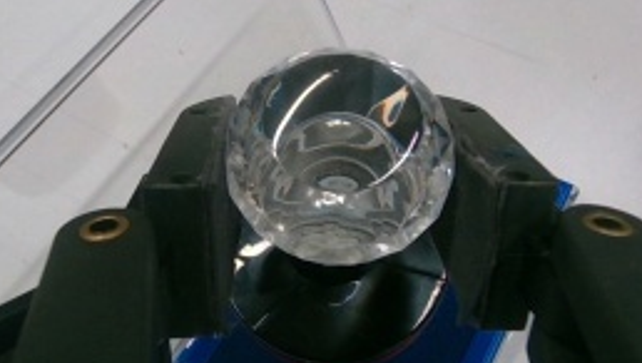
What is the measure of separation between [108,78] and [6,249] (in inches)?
3.41

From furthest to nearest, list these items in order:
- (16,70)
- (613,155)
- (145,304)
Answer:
(16,70), (613,155), (145,304)

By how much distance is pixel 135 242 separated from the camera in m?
0.07

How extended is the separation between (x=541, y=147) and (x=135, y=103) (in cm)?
17.0

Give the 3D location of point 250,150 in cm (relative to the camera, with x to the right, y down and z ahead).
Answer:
(-1.1, -0.5, 8.3)

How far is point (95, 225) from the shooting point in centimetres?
7.5

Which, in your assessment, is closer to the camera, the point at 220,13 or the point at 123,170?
the point at 123,170

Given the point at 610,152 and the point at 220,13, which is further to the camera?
the point at 220,13

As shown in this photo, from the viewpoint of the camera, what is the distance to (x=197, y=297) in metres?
0.08

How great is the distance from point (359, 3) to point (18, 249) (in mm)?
182

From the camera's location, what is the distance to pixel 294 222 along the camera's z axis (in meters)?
0.08

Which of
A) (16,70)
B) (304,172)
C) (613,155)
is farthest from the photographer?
(16,70)

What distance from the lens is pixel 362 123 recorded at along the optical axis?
0.273 feet

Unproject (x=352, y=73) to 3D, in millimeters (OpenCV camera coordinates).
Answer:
(5, -17, 83)

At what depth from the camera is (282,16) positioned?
0.26 meters

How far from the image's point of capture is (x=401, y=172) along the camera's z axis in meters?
0.08

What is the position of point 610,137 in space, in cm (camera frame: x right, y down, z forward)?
(11.2, -1.7, 21.3)

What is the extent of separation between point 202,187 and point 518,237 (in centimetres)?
4.5

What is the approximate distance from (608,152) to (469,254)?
0.15 meters

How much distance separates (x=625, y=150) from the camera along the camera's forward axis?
0.21 meters

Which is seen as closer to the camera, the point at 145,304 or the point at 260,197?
the point at 145,304

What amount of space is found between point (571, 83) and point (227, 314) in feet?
0.64

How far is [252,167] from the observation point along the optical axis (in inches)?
3.27
